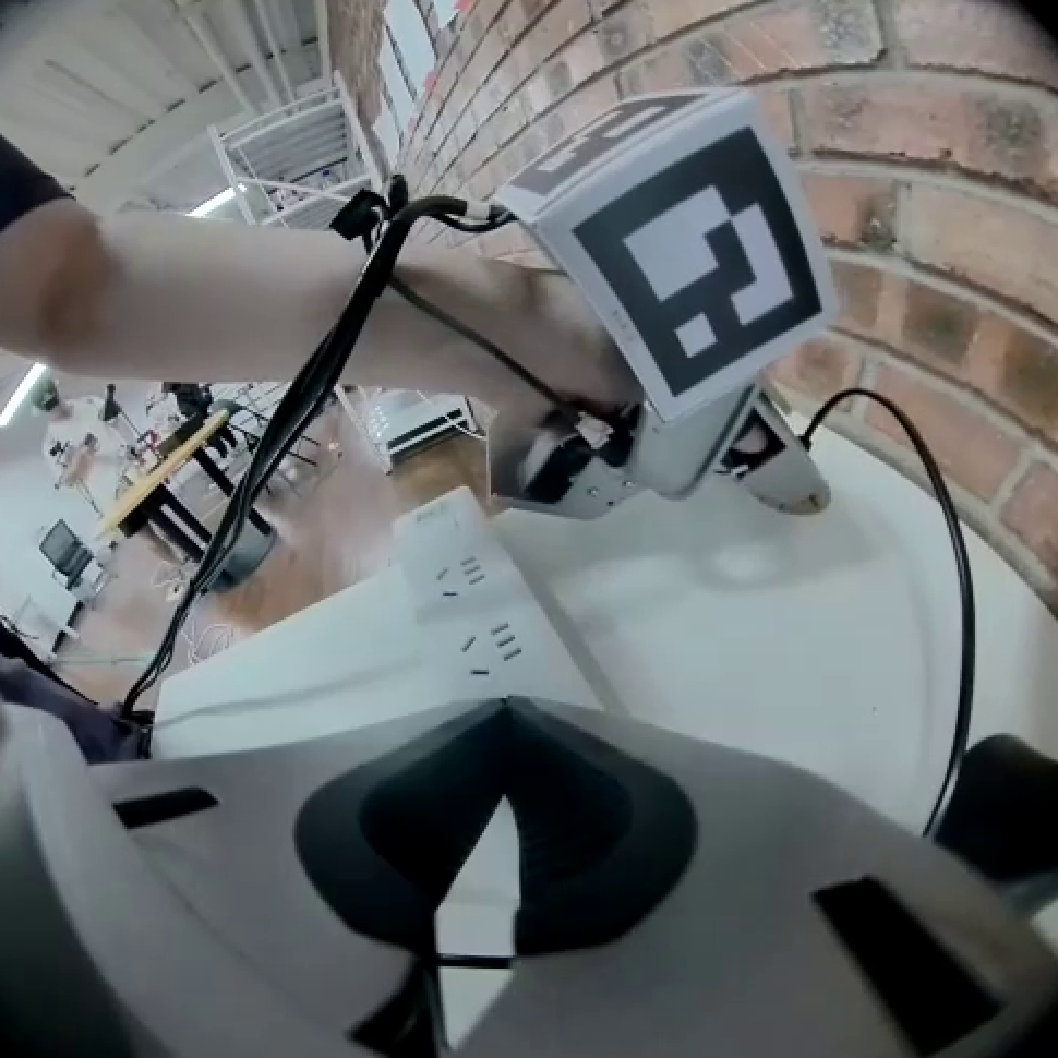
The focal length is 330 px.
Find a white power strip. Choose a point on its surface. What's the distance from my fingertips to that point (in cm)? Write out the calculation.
Where the fingertips would meet: pixel (490, 683), depth ≈ 10.7 cm
White power strip: pixel (491, 642), depth ≈ 12.8 cm
Ahead = object depth - fingertip depth = 12.8 - 10.7 = 2.1 cm
Right of the fingertips ≈ -0.1 cm
Down from the fingertips ≈ -0.7 cm
Straight-line distance = sqrt(ahead^2 + right^2 + down^2) = sqrt(2.1^2 + (-0.1)^2 + (-0.7)^2) = 2.2 cm
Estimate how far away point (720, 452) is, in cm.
10.8
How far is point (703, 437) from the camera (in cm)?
10.7
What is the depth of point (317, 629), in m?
0.20
